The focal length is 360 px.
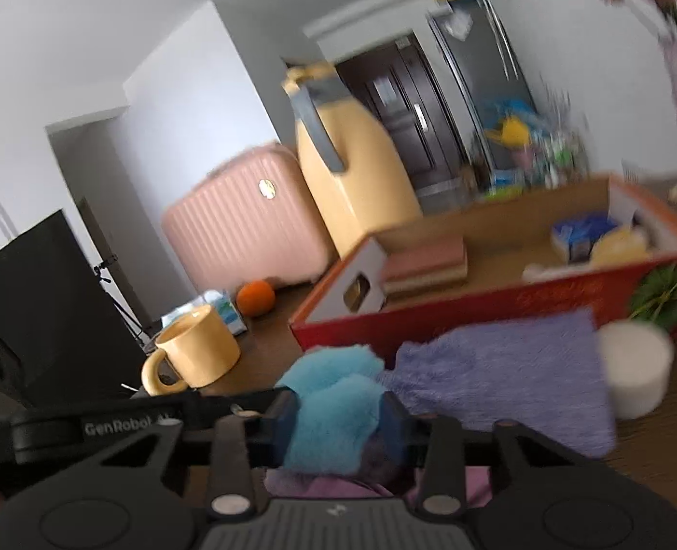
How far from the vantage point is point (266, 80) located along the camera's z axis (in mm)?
2749

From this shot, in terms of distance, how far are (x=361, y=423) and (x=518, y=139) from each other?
8.469 feet

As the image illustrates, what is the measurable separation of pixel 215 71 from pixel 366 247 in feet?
9.559

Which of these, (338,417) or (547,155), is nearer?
(338,417)

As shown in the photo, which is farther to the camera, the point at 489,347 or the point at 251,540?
the point at 489,347

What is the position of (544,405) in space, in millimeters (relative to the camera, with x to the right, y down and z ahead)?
(102, 62, 147)

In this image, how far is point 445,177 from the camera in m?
4.517

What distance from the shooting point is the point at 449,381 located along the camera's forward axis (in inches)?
6.98

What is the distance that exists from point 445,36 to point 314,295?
2.975m

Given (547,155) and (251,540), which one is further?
(547,155)

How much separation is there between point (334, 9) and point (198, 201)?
4320 mm

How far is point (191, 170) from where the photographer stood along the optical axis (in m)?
3.054

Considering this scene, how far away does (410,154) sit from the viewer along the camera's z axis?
454.3cm

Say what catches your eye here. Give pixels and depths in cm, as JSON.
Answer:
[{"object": "yellow mug", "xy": [197, 352], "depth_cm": 41.3}, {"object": "lilac fuzzy cloth", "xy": [506, 381], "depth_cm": 16.1}, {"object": "white roll", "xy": [636, 372], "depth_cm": 14.2}]

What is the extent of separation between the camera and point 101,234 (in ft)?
12.380

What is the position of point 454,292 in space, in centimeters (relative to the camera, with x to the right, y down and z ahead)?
(12.5, 1.7, 37.4)

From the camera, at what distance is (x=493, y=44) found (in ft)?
7.400

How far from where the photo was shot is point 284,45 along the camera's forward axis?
10.770ft
